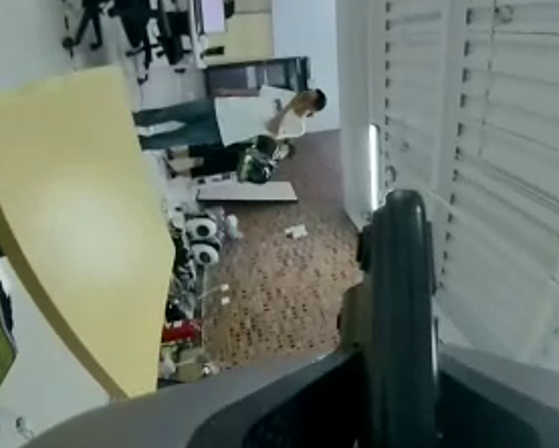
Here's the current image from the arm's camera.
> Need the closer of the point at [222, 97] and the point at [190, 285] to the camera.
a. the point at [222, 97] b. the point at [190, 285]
a.
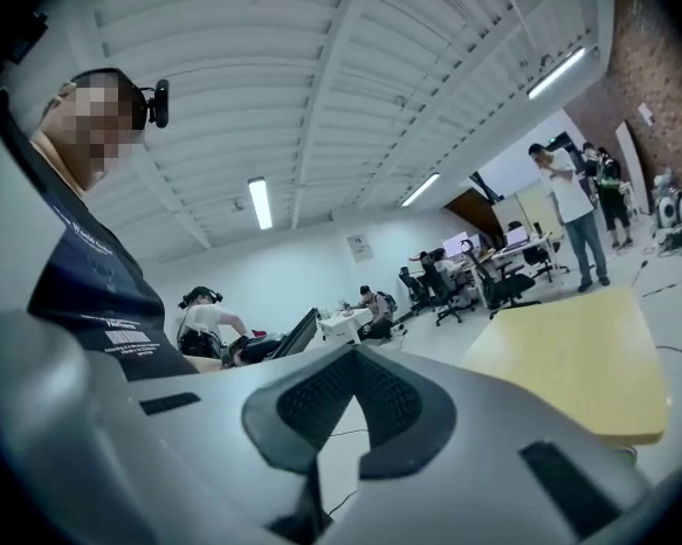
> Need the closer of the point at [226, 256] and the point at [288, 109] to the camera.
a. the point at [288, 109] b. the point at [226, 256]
a.
